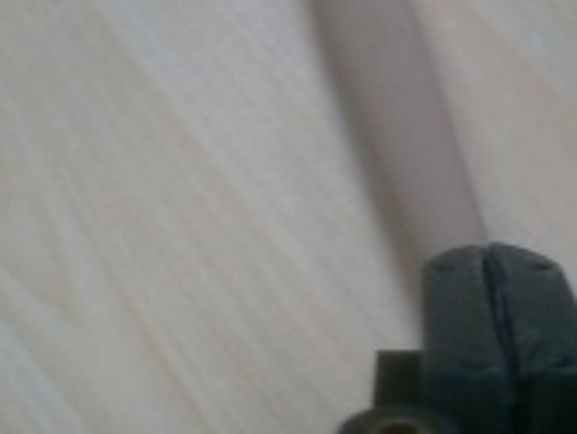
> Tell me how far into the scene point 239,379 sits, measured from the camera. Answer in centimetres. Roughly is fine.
17 cm
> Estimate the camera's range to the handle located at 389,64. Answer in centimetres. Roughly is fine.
19 cm
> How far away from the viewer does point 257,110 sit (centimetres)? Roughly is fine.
20 cm
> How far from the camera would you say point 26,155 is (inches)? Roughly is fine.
8 in
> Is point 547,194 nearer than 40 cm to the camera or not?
yep
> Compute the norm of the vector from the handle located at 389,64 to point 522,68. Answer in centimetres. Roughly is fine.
4 cm
